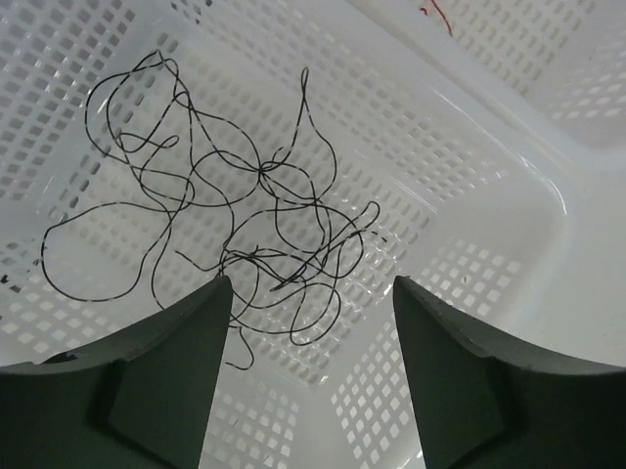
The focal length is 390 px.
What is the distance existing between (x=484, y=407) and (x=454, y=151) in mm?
198

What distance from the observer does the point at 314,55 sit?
0.242 meters

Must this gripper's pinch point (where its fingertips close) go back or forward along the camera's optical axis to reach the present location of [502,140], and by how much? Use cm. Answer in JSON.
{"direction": "forward", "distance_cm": 5.2}

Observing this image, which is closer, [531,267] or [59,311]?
[531,267]

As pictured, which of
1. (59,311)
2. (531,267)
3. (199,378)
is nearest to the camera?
(199,378)

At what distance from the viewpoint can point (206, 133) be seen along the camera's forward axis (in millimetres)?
299

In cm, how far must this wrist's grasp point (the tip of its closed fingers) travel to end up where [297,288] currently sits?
16.8

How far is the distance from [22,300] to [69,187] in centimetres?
9.7

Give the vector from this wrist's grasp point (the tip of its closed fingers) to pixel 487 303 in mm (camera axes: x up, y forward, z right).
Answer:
(-18, 76, 115)

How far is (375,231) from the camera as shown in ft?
1.021

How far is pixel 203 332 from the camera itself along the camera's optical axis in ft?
0.371

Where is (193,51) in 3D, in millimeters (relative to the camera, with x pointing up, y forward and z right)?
(150, 292, -83)

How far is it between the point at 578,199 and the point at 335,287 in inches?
7.08

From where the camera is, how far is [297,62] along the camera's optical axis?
0.845 feet

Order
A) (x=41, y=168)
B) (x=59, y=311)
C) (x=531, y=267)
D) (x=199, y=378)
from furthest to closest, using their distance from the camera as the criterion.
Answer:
(x=41, y=168) > (x=59, y=311) > (x=531, y=267) > (x=199, y=378)

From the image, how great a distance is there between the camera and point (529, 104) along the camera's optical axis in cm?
19.8

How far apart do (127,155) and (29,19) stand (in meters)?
0.101

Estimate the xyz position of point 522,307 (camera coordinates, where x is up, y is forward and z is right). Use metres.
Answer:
(-0.035, 0.211, 0.127)

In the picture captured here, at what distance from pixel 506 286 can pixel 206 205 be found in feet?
0.733

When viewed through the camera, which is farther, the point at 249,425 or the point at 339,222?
the point at 339,222

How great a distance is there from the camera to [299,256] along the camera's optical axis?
1.029ft

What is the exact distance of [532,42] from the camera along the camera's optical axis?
11.33 inches

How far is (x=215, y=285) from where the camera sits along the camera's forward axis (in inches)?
5.17

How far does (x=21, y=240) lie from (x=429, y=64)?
1.000 feet

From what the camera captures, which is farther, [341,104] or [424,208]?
[424,208]

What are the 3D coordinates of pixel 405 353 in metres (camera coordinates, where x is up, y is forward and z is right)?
(-0.037, 0.128, 0.036)

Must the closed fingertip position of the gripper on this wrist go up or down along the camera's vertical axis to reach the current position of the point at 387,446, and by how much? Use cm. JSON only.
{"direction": "down", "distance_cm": 11.1}
